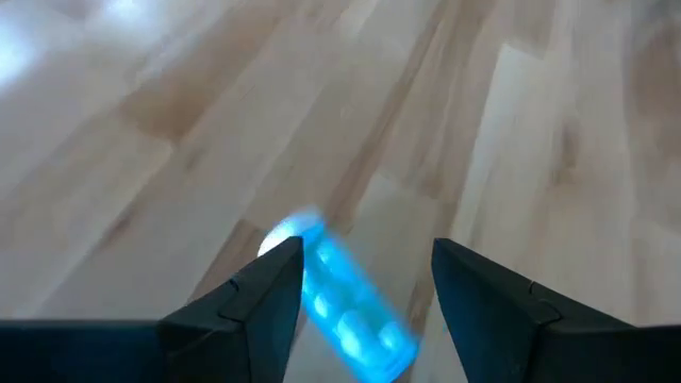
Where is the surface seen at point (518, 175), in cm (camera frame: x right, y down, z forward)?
(9.3, -1.0, 18.2)

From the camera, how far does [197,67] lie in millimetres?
187

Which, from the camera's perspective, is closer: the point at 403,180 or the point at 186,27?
the point at 403,180

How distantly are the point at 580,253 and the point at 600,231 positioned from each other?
0.066 ft

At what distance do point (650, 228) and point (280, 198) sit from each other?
0.625ft

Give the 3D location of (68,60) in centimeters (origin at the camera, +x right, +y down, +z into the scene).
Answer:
(-14.2, -7.0, 17.7)

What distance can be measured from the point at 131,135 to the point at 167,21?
0.083 m

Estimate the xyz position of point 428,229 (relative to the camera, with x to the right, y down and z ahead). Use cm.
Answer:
(4.0, 1.6, 16.0)

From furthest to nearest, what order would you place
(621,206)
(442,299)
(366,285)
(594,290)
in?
1. (621,206)
2. (594,290)
3. (366,285)
4. (442,299)

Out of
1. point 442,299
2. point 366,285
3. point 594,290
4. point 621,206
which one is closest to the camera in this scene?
point 442,299

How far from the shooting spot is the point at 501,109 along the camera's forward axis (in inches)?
8.04

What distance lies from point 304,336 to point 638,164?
0.211 m

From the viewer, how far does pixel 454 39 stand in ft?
0.752

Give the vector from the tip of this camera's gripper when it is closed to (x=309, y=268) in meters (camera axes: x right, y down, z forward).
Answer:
(-0.022, 0.008, 0.016)

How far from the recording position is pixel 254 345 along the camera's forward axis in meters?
0.061

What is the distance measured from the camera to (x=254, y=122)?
0.174 m

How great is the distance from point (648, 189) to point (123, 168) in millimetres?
271

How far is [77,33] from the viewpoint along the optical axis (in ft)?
0.611

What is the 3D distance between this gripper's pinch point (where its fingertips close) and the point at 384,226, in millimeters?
49

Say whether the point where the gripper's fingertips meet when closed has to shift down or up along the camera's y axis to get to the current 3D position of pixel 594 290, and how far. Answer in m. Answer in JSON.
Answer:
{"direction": "down", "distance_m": 0.025}

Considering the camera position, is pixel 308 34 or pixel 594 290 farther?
pixel 308 34

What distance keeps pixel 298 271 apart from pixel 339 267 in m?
0.036

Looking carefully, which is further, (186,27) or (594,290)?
(186,27)

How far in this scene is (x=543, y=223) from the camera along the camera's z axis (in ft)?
0.556

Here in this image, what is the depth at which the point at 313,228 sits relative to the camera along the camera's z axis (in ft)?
0.426

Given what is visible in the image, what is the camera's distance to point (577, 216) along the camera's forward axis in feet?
0.572

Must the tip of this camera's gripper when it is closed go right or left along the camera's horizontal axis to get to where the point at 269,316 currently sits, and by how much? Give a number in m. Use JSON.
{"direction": "left", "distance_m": 0.025}
